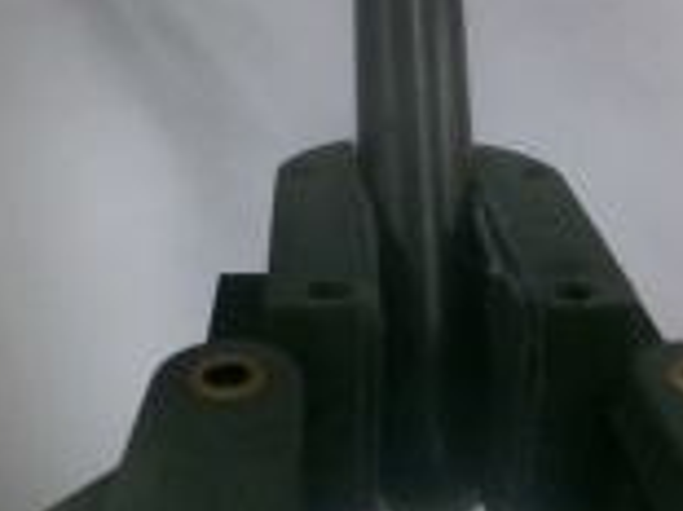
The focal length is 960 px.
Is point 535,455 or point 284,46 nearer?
point 535,455

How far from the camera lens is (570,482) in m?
0.073

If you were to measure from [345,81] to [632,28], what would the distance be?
0.082 metres

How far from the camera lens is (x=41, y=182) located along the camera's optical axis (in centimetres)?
24.4

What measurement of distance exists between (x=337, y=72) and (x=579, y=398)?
0.204 m

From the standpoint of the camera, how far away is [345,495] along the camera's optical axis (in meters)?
0.072

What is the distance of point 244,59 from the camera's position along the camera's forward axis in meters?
0.273

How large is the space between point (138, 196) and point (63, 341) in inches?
1.78

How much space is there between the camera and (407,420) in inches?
3.16

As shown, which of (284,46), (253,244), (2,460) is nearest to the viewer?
(2,460)

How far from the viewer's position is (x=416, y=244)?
0.084 metres

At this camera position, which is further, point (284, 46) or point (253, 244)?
point (284, 46)

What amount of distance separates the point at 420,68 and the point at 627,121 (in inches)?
6.51

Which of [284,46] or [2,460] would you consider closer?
[2,460]

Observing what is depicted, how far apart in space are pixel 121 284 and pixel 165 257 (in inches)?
0.46

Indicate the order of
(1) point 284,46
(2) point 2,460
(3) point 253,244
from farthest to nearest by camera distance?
1. (1) point 284,46
2. (3) point 253,244
3. (2) point 2,460

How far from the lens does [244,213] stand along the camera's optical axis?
23.0 cm

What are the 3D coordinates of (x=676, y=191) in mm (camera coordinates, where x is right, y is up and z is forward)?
(77, 15, 221)

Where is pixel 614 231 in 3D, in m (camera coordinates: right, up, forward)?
(0.061, 0.006, 0.216)

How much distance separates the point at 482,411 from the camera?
0.080m

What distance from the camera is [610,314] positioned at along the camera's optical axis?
70mm

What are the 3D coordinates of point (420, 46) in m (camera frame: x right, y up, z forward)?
(0.007, 0.020, 0.089)

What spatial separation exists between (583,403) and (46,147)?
0.693 feet
